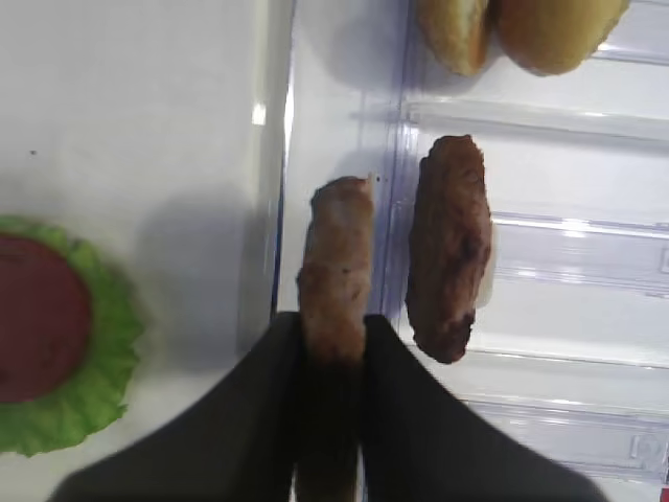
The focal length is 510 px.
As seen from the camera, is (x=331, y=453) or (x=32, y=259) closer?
(x=331, y=453)

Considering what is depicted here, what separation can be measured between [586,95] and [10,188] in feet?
0.95

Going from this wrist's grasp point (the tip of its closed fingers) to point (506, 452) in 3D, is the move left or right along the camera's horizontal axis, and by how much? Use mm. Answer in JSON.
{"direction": "right", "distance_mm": 22}

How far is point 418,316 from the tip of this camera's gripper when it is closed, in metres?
0.08

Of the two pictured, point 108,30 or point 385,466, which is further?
point 108,30

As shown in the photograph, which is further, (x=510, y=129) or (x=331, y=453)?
(x=510, y=129)

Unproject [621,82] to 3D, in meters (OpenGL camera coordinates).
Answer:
(0.140, 0.076, -0.254)

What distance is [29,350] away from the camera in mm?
238

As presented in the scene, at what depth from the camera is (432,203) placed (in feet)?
0.62

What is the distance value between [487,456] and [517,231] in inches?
8.49

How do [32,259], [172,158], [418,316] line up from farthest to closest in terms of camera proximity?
1. [172,158]
2. [32,259]
3. [418,316]

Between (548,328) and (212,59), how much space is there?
219 mm

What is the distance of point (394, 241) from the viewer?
26.3 centimetres

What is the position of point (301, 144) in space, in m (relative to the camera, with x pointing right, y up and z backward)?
(-0.018, 0.046, -0.257)

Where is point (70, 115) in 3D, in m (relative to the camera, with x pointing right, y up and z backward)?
(-0.130, 0.058, -0.251)

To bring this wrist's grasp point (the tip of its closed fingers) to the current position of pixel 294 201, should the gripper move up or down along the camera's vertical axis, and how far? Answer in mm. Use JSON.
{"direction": "up", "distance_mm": 43}

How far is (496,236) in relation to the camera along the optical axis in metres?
0.26

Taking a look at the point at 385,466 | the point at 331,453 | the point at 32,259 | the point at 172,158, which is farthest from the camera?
the point at 172,158

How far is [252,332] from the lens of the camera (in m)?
0.27

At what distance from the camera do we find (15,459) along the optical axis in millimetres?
275

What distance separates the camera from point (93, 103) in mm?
251

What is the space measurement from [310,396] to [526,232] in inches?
7.58

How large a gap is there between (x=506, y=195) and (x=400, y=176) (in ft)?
0.18

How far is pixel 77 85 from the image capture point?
0.818 feet

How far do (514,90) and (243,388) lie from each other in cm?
22.2

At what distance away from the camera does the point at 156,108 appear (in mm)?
251

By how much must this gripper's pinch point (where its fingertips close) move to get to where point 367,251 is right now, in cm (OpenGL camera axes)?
(0.7, 2.2, 1.5)
